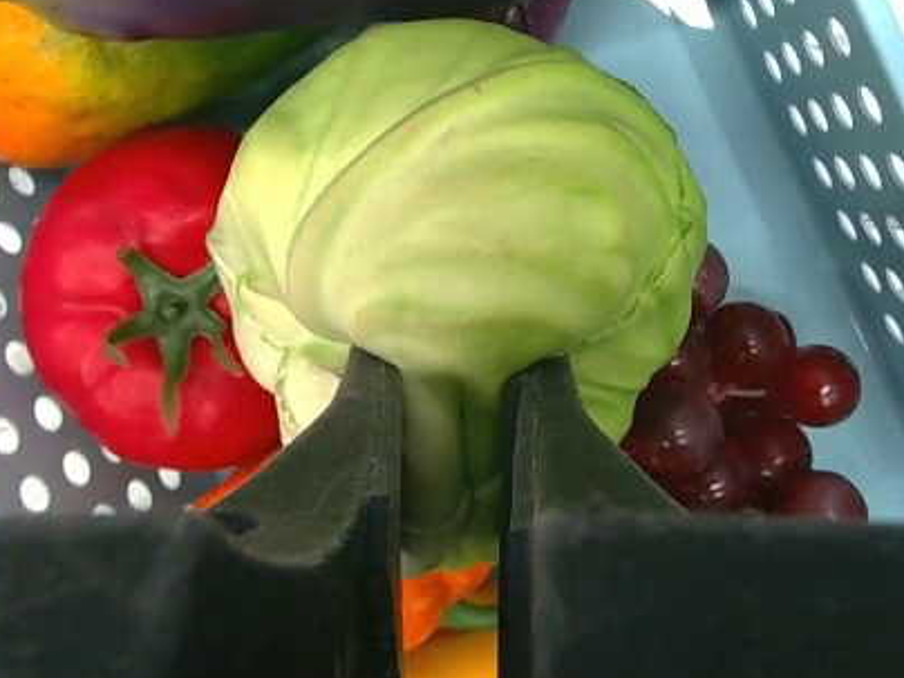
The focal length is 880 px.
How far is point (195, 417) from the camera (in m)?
0.191
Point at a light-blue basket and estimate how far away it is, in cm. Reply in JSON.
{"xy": [849, 130], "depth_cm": 19.1}
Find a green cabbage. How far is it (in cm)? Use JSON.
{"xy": [459, 229], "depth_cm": 11.9}
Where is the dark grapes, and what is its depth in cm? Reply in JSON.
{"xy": [746, 406], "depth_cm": 21.7}
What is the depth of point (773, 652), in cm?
3.1
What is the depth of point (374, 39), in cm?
14.4
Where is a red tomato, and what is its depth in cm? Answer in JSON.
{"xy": [133, 296], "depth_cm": 19.2}
